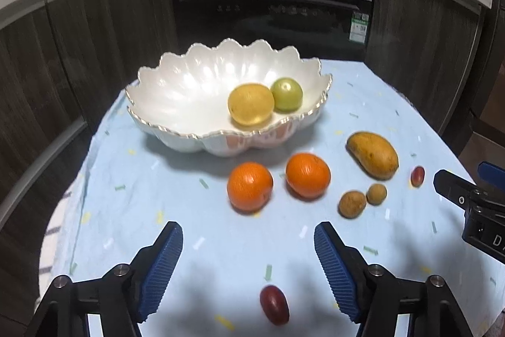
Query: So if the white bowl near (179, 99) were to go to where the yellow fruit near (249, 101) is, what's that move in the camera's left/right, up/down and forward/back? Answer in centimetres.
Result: right by 11.1 cm, down by 2.9 cm and back by 8.0 cm
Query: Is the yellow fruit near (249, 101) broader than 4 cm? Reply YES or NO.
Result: YES
